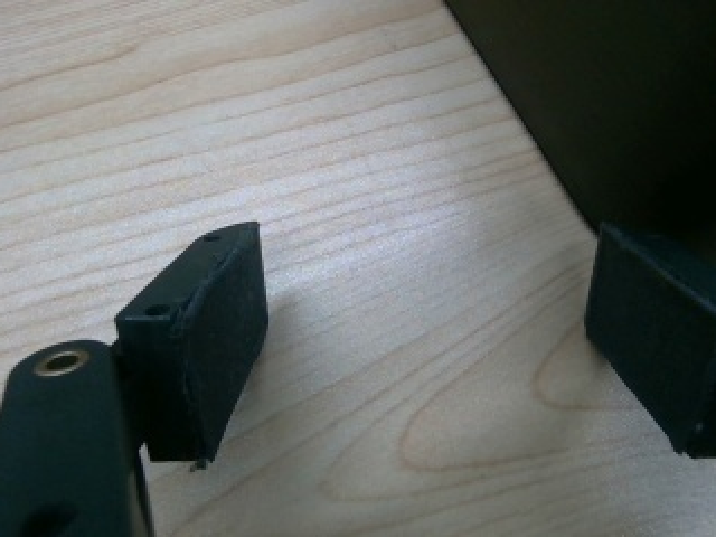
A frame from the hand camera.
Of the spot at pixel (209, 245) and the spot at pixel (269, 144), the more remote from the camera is the spot at pixel (269, 144).
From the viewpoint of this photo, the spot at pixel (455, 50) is 136 mm away.
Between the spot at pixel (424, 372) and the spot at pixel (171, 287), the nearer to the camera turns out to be the spot at pixel (171, 287).
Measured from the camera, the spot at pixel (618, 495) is 85 mm away.
